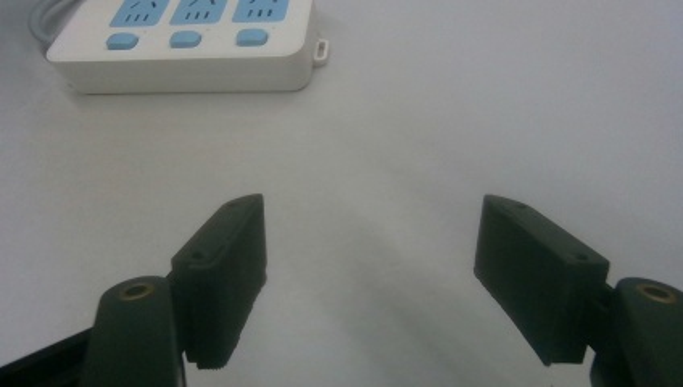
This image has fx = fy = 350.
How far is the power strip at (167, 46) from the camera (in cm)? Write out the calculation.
Physical size ≈ 17.6 cm
Endpoints: (52, 46), (327, 46)
Size in pixels = 327 - 52 = 275 px
Distance = focal length · physical size / size in pixels = 350 · 17.6 / 275 = 22.4 cm
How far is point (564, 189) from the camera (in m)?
0.18
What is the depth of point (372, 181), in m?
0.19
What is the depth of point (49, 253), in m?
0.18
